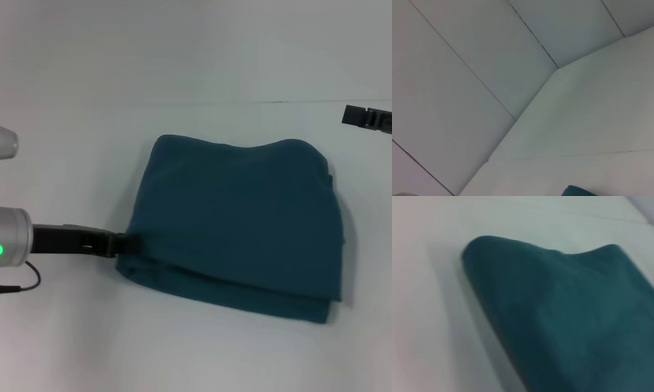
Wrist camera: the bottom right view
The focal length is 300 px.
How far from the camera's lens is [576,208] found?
533 mm

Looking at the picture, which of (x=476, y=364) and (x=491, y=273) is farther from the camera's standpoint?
(x=491, y=273)

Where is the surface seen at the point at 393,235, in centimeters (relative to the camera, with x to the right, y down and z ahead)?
(-11.0, -5.0, 25.5)

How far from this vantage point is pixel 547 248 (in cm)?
37.9

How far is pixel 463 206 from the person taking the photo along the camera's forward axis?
1.117 ft

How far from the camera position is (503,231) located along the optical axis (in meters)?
0.35

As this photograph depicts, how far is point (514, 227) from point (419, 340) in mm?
210

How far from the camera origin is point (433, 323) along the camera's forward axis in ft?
0.72

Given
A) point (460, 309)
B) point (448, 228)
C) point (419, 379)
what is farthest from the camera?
point (448, 228)

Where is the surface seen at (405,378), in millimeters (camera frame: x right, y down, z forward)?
(-71, 51, 183)

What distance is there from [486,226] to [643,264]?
316 mm

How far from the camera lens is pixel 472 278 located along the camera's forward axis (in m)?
0.27

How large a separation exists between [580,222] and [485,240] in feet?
0.82

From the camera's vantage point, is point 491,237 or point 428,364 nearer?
point 428,364

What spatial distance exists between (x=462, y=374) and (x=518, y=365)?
4.9 centimetres

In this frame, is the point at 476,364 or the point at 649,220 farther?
the point at 649,220

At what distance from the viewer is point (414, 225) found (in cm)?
27.7

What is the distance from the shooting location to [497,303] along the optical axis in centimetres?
25.5

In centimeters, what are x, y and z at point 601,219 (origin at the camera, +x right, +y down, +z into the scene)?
(14.9, -14.1, 56.5)

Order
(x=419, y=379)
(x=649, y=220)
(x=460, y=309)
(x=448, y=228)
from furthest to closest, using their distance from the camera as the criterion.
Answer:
(x=649, y=220) > (x=448, y=228) > (x=460, y=309) > (x=419, y=379)

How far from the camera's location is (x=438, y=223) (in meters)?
0.30
